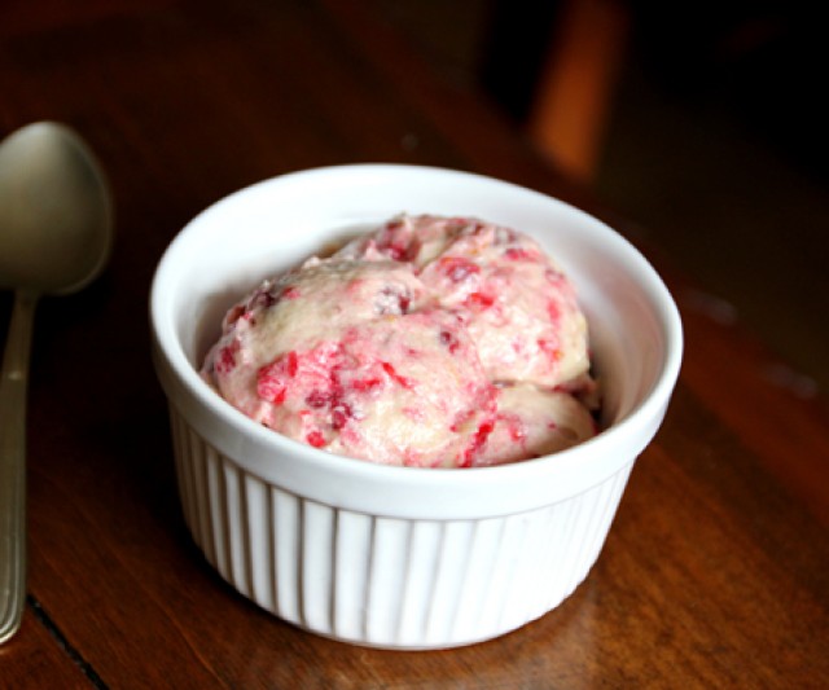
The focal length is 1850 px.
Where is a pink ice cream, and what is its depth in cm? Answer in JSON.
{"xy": [416, 348], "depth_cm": 31.8}
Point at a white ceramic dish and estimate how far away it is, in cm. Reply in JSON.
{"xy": [376, 510], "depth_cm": 29.9}
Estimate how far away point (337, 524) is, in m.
0.30
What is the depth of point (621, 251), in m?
0.35
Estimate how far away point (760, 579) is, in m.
0.36
